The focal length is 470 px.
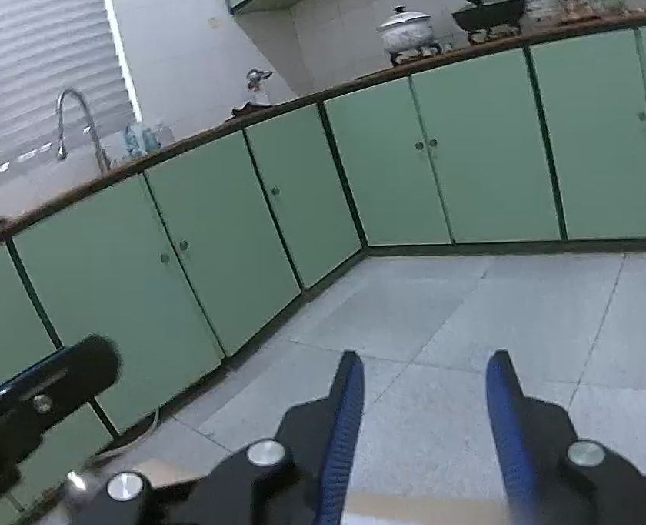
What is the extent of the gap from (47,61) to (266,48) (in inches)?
47.41

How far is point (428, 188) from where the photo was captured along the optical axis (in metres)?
1.791

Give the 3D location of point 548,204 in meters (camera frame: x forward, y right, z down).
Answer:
(1.483, 0.768, -0.201)

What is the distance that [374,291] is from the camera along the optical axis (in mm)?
1826

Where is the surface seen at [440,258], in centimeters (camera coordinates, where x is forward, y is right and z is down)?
(188.2, 47.5, -1.7)

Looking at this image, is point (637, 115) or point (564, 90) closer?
point (637, 115)

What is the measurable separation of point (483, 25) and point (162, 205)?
1.302m

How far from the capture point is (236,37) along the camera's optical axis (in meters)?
2.249

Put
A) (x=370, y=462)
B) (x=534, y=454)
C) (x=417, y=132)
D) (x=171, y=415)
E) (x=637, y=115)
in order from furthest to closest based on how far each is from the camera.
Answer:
(x=417, y=132) > (x=171, y=415) > (x=637, y=115) > (x=370, y=462) > (x=534, y=454)

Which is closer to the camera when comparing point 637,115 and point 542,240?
point 637,115

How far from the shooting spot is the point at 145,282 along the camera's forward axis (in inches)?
55.65

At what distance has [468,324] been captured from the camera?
1367 millimetres

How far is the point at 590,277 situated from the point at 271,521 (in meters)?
1.510

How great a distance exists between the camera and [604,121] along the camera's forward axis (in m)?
1.212

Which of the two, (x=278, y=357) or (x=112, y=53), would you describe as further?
(x=112, y=53)

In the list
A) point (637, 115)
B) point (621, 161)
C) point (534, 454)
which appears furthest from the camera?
point (621, 161)

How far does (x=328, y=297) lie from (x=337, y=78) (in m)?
1.276

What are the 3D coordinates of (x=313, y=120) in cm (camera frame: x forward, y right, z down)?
(194.0, -5.4, -59.4)

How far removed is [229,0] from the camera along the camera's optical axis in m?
2.155

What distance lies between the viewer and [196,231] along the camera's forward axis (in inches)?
60.45

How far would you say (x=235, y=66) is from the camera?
225.3cm

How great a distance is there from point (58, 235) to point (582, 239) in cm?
169.2

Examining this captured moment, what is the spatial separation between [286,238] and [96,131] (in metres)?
0.895
